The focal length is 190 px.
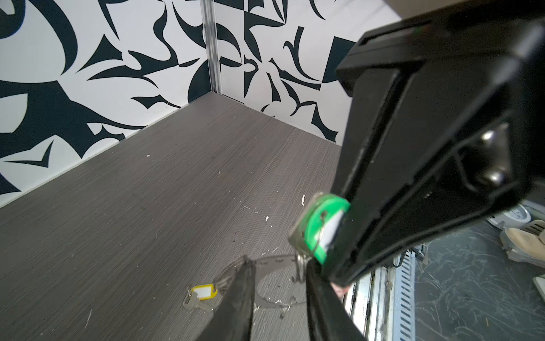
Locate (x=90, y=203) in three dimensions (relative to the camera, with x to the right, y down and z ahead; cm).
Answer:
(-43.4, 8.6, 43.6)

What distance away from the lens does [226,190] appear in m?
0.506

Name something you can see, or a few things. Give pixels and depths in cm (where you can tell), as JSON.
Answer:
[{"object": "keyring", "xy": [274, 262]}, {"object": "green key", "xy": [321, 228], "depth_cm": 7.2}]

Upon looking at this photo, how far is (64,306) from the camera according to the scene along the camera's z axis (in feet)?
1.031

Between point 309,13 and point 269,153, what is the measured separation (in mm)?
413

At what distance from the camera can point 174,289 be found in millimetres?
347

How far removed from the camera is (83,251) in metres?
0.370

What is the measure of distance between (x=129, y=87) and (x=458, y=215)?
30.06 inches

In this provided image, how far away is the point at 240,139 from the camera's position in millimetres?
653

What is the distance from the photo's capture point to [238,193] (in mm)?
503

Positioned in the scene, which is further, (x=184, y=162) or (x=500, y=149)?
(x=184, y=162)

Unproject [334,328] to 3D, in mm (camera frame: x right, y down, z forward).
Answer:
(16, 44, 54)

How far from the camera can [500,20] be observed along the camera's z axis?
5.6 cm

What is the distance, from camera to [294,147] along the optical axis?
0.660m

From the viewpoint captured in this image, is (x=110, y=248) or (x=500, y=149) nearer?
(x=500, y=149)

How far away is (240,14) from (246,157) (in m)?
0.476

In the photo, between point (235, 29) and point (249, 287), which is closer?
point (249, 287)

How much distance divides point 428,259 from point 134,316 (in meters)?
0.600
